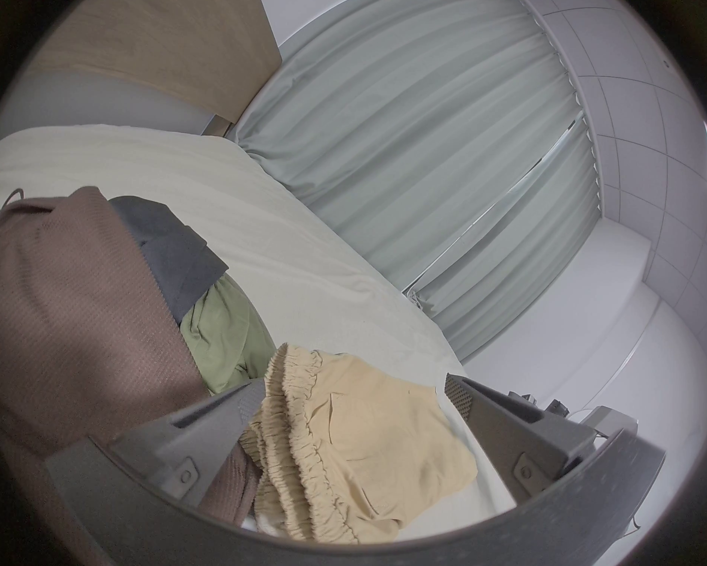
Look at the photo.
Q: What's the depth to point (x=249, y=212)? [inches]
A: 15.7
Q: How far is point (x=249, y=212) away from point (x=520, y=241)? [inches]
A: 70.7
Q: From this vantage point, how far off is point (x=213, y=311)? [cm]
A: 14.1
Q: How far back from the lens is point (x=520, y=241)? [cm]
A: 124.1
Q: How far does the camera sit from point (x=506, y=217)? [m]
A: 1.151
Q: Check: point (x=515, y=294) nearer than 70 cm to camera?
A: no
